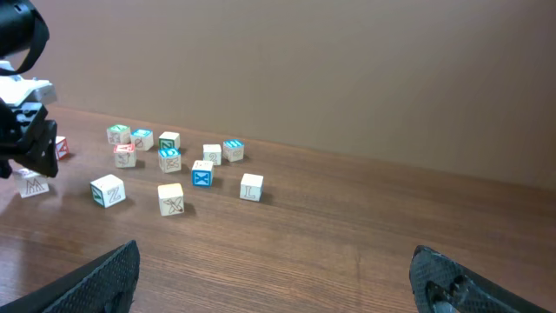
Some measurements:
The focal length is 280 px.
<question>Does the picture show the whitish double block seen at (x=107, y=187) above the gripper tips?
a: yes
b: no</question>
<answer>a: yes</answer>
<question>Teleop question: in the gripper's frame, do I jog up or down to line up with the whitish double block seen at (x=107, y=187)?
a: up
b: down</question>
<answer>b: down</answer>
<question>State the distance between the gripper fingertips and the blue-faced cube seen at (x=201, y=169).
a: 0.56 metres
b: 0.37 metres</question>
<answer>b: 0.37 metres</answer>
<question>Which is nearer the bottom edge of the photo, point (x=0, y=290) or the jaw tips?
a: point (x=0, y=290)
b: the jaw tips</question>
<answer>a: point (x=0, y=290)</answer>
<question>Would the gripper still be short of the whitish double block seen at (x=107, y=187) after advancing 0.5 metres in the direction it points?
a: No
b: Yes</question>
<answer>a: No</answer>
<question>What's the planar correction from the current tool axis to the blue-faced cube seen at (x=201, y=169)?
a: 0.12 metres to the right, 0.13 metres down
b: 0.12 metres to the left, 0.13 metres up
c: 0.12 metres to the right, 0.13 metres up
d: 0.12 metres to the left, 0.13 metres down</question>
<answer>d: 0.12 metres to the left, 0.13 metres down</answer>
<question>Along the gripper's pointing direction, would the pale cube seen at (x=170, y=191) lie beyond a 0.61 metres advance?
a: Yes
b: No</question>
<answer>b: No</answer>
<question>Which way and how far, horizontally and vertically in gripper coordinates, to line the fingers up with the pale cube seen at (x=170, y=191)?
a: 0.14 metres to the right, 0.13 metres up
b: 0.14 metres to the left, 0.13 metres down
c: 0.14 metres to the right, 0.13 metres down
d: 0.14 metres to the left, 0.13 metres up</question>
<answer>b: 0.14 metres to the left, 0.13 metres down</answer>
